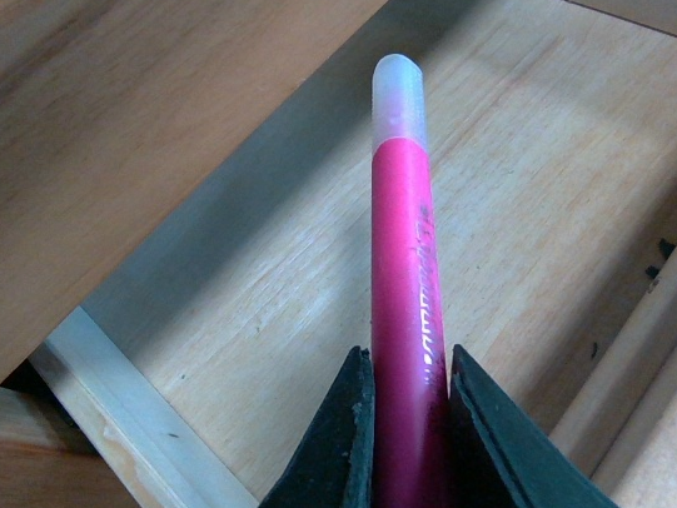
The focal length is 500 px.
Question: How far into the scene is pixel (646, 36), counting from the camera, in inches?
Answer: 11.5 inches

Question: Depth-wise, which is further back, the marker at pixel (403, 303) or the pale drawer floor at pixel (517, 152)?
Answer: The pale drawer floor

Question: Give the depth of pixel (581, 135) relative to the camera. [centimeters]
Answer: 27.2 centimeters

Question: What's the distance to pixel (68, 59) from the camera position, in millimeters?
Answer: 110 millimeters

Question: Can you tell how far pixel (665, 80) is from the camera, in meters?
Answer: 0.275 meters

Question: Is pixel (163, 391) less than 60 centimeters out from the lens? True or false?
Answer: True

